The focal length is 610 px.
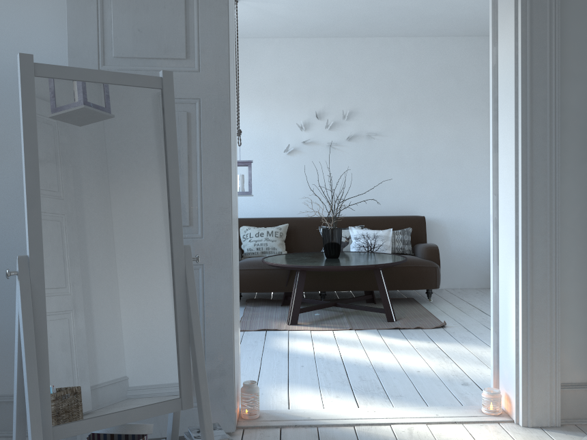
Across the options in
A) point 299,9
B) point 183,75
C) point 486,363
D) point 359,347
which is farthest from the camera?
point 299,9

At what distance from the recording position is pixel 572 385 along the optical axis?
9.12 ft

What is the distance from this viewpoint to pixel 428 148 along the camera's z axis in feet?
22.0

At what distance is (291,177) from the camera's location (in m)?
6.71

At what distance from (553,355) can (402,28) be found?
4482mm

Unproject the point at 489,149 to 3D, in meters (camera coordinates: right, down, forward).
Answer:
(2.18, -0.79, 6.72)

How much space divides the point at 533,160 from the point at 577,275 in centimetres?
57

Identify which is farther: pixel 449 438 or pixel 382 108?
pixel 382 108

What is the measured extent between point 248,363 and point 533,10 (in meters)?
2.58

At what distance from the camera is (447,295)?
251 inches

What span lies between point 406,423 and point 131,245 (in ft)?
5.21

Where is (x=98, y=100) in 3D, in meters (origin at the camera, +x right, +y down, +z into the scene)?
(-0.62, -0.38, 1.92)

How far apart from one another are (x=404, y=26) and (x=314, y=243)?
246cm

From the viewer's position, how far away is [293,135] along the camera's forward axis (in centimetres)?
669

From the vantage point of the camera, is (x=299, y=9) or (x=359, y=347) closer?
(x=359, y=347)

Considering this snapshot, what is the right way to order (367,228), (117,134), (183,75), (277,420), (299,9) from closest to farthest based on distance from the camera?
(117,134)
(183,75)
(277,420)
(299,9)
(367,228)

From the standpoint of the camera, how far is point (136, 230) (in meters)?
1.97

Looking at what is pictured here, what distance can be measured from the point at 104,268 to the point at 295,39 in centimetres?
525

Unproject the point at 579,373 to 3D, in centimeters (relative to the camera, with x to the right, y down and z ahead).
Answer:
(132, 71, 279)

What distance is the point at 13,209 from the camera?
8.97 feet

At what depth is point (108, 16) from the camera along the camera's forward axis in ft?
8.35

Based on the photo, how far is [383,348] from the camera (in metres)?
4.18

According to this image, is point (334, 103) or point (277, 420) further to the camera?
point (334, 103)
